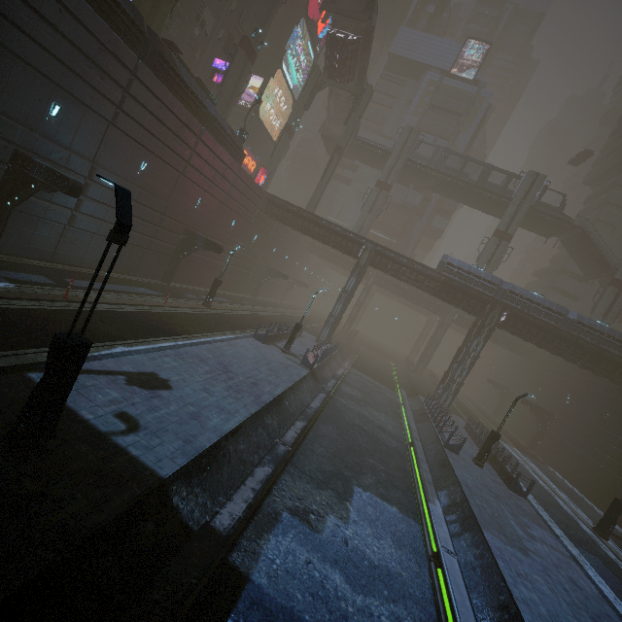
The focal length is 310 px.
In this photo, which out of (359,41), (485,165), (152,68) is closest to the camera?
(152,68)

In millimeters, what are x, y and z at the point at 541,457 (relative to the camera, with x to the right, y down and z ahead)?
(25350, 16064, 34156)

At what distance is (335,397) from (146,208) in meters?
18.8

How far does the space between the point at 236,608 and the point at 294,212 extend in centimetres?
3217

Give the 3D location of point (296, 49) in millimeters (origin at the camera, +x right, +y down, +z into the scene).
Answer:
(-1943, -36109, 42875)

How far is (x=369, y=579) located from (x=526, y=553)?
26.1 feet

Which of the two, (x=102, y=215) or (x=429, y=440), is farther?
(x=429, y=440)

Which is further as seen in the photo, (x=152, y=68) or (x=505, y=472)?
(x=505, y=472)

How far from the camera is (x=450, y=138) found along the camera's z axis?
54.3 meters

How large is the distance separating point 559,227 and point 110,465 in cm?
5093

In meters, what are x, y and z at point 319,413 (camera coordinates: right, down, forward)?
(0.49, 6.13, 18.59)

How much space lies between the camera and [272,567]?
7801 mm

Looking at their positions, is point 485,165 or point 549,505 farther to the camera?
point 485,165

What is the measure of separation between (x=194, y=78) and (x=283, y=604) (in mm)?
31236

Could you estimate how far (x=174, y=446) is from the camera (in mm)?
8484

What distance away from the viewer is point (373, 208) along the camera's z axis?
42562 mm

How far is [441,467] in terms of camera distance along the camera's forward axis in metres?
18.2

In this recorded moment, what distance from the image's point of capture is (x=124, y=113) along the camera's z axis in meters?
17.0

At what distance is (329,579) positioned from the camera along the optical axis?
27.1ft

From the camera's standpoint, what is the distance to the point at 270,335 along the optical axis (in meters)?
23.6

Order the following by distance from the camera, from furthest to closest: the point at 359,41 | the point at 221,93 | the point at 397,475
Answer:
the point at 359,41 > the point at 221,93 > the point at 397,475

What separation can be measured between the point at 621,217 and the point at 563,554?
56923 mm

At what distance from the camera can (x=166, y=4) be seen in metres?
20.3
